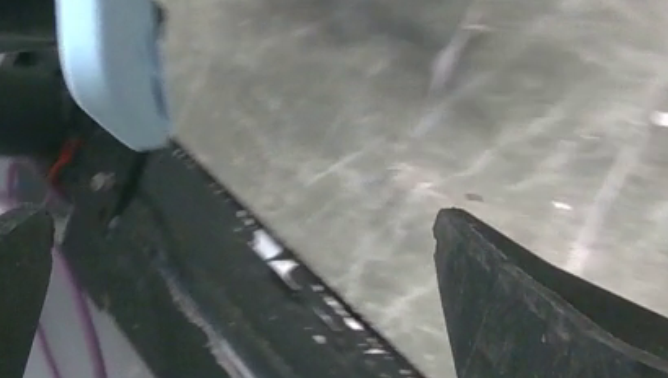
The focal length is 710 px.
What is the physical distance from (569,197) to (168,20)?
25.9 centimetres

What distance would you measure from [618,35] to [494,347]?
17.2cm

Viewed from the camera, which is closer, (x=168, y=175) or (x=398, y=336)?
(x=398, y=336)

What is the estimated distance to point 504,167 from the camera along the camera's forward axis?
0.28 m

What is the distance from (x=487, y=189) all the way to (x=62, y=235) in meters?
0.32

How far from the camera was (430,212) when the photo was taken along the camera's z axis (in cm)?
29.7

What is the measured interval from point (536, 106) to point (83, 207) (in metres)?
0.31

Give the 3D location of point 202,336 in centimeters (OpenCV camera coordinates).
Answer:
(-7.1, 7.8, 37.9)

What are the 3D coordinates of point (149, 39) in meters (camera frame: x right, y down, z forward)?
(-0.053, -0.043, 0.197)

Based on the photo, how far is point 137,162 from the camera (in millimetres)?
419

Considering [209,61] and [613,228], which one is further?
[209,61]

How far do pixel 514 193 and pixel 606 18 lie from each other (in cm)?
7.0

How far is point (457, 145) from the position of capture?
290 mm

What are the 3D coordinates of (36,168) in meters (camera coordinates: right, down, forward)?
(-0.217, -0.014, 0.497)

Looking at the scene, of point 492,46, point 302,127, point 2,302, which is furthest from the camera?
point 302,127

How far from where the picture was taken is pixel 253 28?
1.199ft

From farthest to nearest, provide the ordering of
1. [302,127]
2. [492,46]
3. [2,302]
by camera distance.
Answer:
[302,127], [492,46], [2,302]

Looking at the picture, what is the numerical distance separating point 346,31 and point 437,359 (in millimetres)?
148

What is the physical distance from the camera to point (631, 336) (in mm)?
86

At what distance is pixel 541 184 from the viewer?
0.877 feet

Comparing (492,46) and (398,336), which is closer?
(492,46)

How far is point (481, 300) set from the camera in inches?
4.77

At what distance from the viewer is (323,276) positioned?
33.3cm
